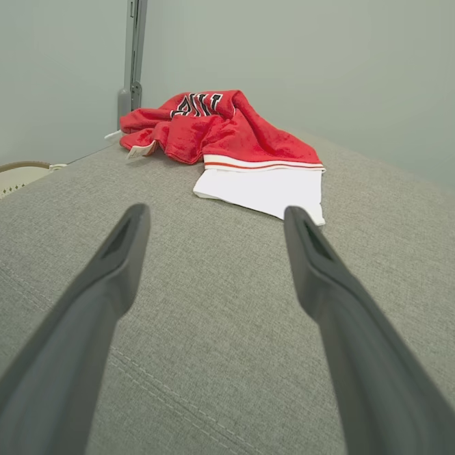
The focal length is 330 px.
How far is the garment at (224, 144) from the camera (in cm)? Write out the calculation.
Physical size ≈ 27.5 cm
Edge pixels: (122, 117), (322, 171)
Apparent size = sqrt((322 - 122)^2 + (171 - 117)^2) = 207 px
Depth = focal length * physical size / apparent size = 330 * 27.5 / 207 = 43.8 cm
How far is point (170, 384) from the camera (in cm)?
21.7
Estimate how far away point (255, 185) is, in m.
0.371
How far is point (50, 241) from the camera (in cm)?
28.5
